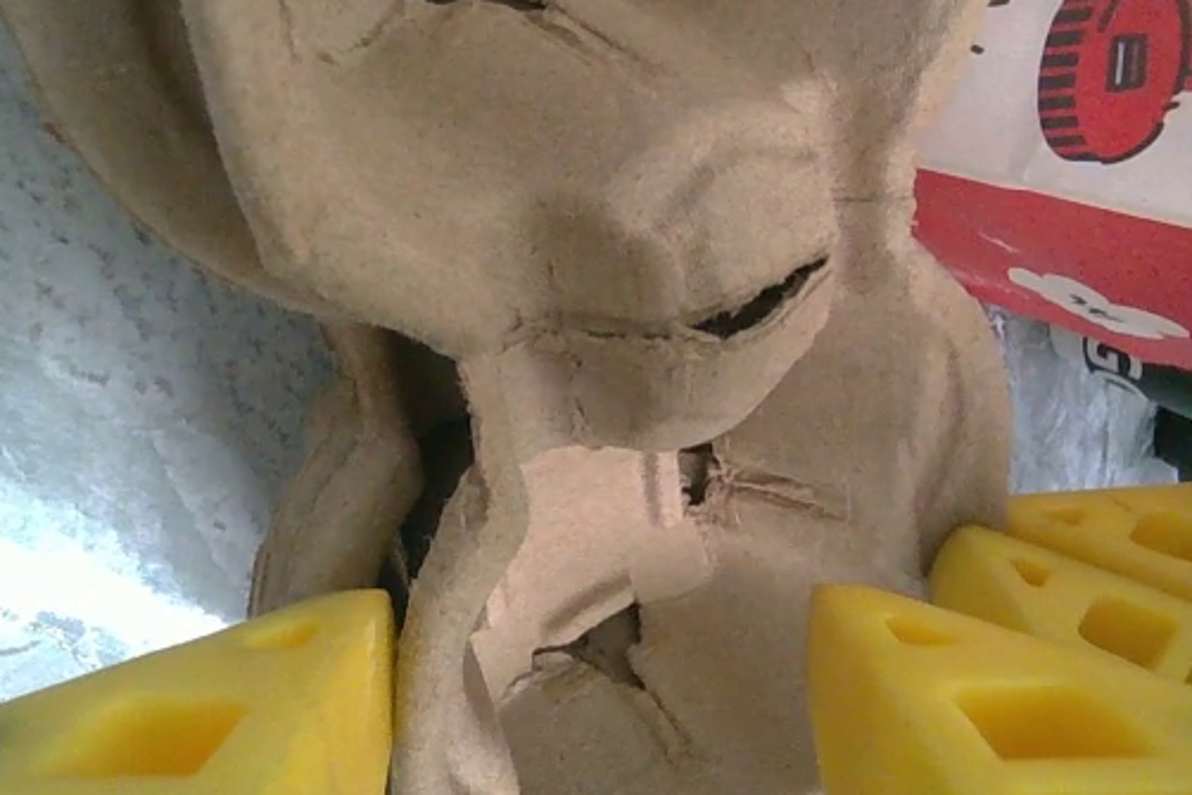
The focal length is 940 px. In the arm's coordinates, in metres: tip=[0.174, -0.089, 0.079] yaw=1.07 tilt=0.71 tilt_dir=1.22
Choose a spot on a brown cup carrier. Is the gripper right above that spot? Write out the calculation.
Brown cup carrier: at (521, 46)
Spot straight below the gripper: (298, 390)
Gap right in the picture ≈ 0.014 m
Gap up in the picture ≈ 0.054 m
Picture right, in the arm's axes = (cos(yaw), sin(yaw)) = (cos(1.07), sin(1.07)) = (0.480, 0.877)
Picture up, in the arm's axes = (-sin(yaw), cos(yaw)) = (-0.877, 0.480)
Move = gap right · picture right + gap up · picture up = 0.014 · (0.480, 0.877) + 0.054 · (-0.877, 0.480) = (-0.041, 0.038) m
Target = tip + move = (0.174, -0.089) + (-0.041, 0.038) = (0.133, -0.051) m
Distance to move = √((-0.041)² + 0.038²) = 0.056 m
Lined up (within 0.02 m)? 0.056 ≥ 0.02, so no
